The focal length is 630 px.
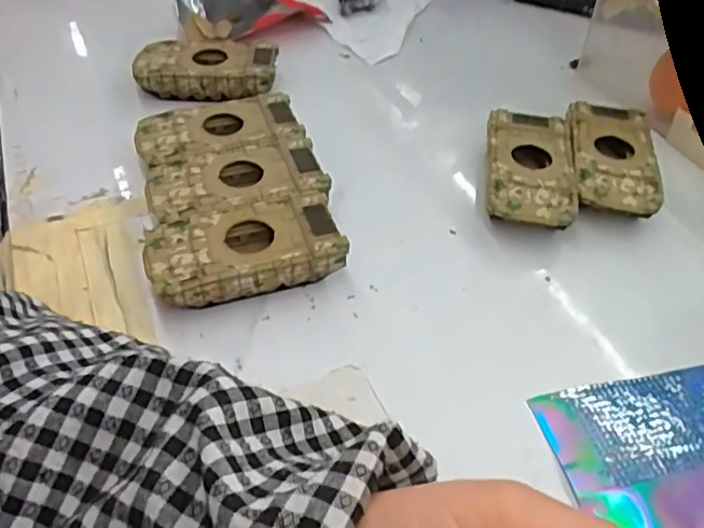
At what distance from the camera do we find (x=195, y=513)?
0.157 metres

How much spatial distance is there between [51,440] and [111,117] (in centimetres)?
34.2

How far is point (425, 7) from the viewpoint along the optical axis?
55.7 cm

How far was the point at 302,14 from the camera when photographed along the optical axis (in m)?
0.508

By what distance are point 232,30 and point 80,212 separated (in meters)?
0.220

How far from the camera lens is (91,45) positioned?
65.5 cm

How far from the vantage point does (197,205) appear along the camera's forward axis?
0.338m

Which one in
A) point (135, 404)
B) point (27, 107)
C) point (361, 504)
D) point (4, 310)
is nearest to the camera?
point (361, 504)

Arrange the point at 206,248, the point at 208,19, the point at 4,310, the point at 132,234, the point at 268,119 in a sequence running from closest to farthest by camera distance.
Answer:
the point at 4,310 < the point at 206,248 < the point at 132,234 < the point at 268,119 < the point at 208,19

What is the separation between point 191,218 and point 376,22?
0.284 m

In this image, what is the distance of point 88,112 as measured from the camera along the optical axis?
1.526 feet

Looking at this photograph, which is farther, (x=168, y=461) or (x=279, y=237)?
(x=279, y=237)

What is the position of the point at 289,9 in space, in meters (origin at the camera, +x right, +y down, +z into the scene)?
(-0.049, -0.201, 0.500)

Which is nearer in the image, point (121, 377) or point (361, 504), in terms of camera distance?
point (361, 504)

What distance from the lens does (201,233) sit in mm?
323

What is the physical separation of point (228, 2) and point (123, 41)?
20.2 cm

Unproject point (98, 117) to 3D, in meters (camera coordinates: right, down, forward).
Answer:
(-0.188, -0.108, 0.470)

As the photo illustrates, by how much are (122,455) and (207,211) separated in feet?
0.567

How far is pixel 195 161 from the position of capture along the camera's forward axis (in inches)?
14.32

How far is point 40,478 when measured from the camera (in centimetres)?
18.0

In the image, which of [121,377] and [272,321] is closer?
[121,377]

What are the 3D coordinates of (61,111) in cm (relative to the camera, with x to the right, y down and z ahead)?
(-21.1, -11.1, 46.1)

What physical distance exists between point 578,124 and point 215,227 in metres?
0.241
